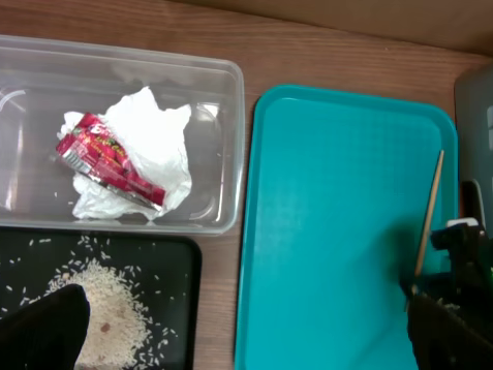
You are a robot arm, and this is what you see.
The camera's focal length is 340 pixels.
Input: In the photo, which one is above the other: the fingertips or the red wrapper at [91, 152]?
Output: The red wrapper at [91, 152].
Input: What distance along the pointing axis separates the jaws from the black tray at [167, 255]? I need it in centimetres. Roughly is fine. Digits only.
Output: 27
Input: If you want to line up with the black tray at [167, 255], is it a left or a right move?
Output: left
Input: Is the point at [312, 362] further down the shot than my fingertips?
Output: Yes.
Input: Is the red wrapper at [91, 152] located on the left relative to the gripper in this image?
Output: Yes.
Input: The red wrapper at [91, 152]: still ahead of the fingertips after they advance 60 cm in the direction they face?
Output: No.
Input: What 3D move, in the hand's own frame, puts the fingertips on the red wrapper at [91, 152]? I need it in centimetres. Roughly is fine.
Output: 18 left, 6 down, 28 forward
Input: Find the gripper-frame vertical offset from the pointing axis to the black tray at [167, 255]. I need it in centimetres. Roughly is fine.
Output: 19 down
